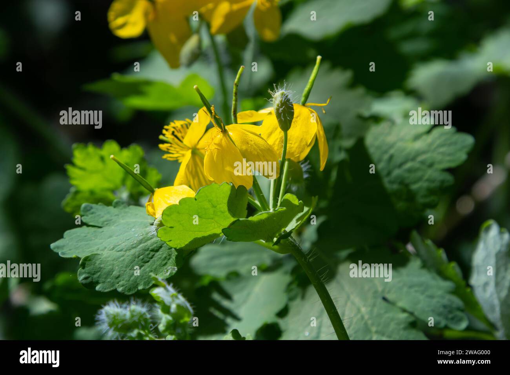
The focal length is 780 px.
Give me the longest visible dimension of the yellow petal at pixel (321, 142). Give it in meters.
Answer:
It measures roughly 0.014 m.
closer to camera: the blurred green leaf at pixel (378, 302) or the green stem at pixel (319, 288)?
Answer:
Going with the green stem.
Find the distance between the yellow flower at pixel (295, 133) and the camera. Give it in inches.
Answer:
It's roughly 7.3 in from the lens.
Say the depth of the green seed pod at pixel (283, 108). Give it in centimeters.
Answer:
It's roughly 17.6 cm from the lens.
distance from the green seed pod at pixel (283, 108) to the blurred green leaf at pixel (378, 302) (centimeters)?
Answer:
approx 6.5 cm
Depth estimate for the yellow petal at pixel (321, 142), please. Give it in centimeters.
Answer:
Roughly 18.6 cm.
